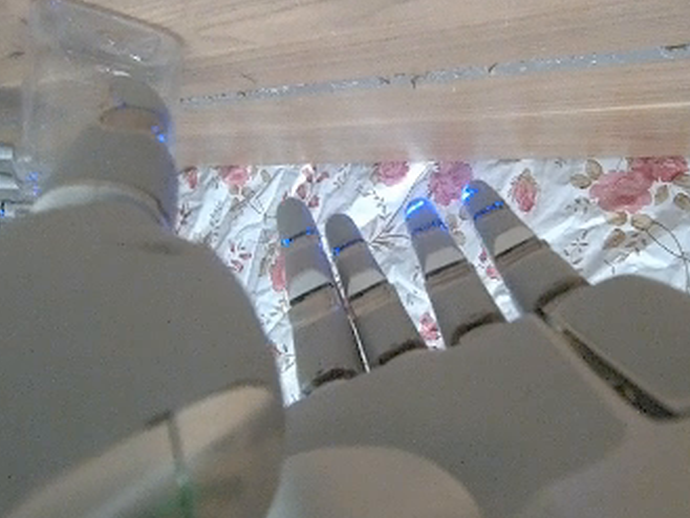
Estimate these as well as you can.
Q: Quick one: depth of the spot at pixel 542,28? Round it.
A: Depth: 26 centimetres.
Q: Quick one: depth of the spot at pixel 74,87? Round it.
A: Depth: 31 centimetres.
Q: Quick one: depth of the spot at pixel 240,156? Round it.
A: Depth: 71 centimetres.
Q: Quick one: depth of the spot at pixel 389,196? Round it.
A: Depth: 65 centimetres.
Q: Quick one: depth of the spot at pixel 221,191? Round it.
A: Depth: 81 centimetres.
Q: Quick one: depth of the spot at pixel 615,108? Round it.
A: Depth: 37 centimetres.
